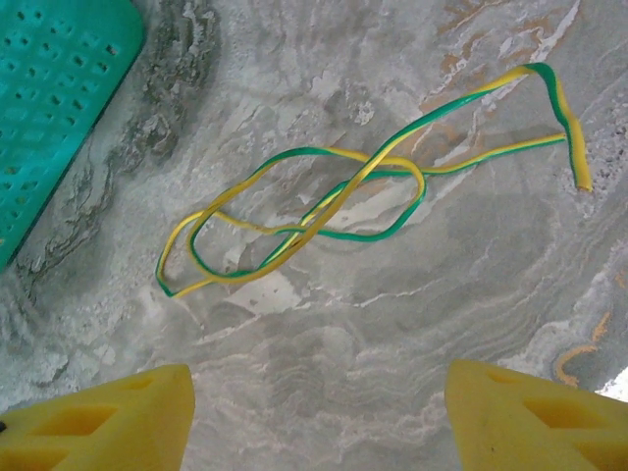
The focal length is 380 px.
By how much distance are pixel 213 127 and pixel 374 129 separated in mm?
77

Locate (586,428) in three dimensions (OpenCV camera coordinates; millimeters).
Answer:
(45, 32, 63)

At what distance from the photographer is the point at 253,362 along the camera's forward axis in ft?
0.57

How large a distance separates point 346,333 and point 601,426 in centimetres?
10.1

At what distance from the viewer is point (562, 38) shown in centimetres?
12.5

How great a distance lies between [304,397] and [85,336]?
139 millimetres

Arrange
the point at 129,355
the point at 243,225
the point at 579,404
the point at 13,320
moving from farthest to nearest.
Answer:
the point at 13,320, the point at 129,355, the point at 243,225, the point at 579,404

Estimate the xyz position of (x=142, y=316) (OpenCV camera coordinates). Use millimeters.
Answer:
(-91, 42, 201)

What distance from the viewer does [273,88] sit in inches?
6.58

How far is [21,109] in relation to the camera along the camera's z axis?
16.0 cm

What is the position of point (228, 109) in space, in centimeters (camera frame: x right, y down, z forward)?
(-4.0, -5.8, 17.6)

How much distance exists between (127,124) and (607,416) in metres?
0.22

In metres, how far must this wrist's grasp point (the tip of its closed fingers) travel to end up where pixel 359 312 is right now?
0.06

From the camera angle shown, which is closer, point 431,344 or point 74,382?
point 431,344

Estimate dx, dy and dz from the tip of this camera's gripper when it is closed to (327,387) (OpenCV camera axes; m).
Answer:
(0.004, 0.028, 0.068)

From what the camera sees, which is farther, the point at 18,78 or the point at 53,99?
the point at 53,99

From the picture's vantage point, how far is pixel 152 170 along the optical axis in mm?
195

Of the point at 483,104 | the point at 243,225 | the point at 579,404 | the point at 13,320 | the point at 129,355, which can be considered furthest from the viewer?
the point at 13,320

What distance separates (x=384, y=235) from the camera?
136 mm

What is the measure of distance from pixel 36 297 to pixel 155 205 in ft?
0.37

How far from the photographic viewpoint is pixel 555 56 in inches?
4.96

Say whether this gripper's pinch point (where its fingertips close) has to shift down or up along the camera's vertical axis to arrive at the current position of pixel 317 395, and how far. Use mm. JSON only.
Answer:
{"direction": "down", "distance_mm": 33}

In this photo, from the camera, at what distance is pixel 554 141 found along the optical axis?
0.415 ft

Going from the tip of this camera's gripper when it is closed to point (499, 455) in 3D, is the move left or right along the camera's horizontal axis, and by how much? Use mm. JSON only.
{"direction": "right", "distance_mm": 32}

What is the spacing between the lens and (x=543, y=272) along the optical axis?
5.09 inches

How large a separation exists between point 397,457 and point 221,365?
3.45 inches
